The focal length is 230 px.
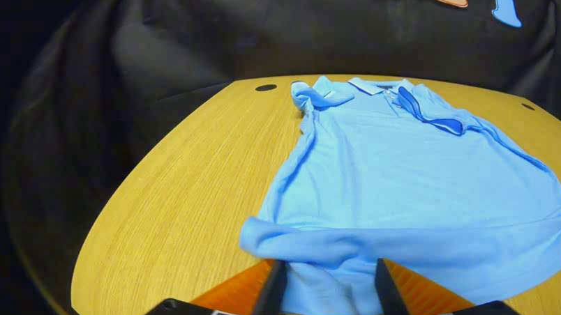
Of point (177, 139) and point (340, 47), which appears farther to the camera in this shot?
point (340, 47)

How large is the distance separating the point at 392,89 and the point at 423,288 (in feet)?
1.469

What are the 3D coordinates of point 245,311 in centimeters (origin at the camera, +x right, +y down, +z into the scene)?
(-2.1, 7.6, 7.7)

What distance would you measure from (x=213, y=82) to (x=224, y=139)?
0.411 metres

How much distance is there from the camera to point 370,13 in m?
0.448

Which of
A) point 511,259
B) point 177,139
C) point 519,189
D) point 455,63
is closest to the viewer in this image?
point 511,259

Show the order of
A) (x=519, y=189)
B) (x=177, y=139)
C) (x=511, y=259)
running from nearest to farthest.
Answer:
(x=511, y=259), (x=519, y=189), (x=177, y=139)

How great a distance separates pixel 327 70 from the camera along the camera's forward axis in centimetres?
58.4

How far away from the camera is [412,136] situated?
0.265 metres

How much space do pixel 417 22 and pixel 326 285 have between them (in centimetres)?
70.1

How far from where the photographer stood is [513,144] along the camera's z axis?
192 mm

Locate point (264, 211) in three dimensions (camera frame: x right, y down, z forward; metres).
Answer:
(-0.016, 0.053, 0.192)

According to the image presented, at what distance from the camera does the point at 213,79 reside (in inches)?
24.93

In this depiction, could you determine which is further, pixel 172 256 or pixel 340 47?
pixel 340 47

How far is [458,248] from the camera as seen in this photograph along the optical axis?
0.371ft

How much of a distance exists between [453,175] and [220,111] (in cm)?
40.9

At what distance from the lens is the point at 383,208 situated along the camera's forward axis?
0.174 meters

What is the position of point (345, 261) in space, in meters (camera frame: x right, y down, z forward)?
(0.042, 0.084, 0.136)

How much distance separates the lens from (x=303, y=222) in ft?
0.581

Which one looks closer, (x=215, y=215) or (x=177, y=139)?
(x=215, y=215)

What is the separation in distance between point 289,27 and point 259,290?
639 mm

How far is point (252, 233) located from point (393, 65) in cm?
62.1

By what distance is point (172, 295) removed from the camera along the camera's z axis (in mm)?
131
